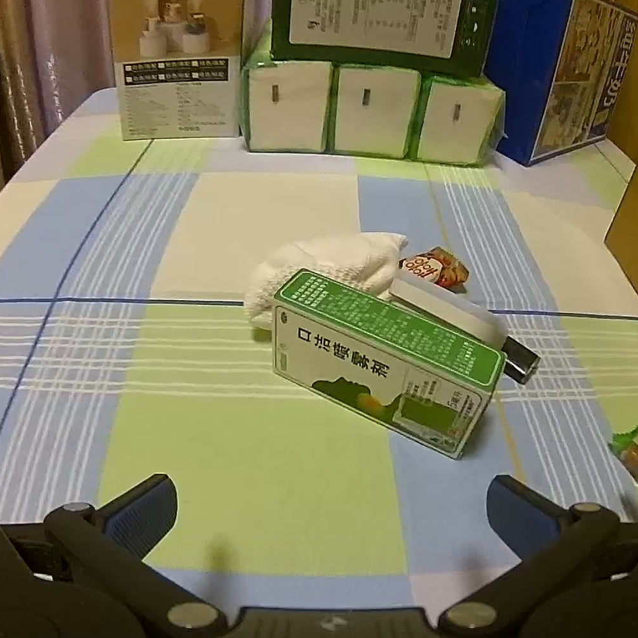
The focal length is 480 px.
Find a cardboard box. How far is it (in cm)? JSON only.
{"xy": [400, 368], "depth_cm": 21.9}
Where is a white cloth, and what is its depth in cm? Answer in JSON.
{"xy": [361, 262], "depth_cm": 26.6}
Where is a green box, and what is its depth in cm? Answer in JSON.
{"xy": [425, 14], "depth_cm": 33.7}
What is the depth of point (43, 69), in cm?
106.1
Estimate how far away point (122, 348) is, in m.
0.269
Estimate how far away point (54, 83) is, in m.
1.113
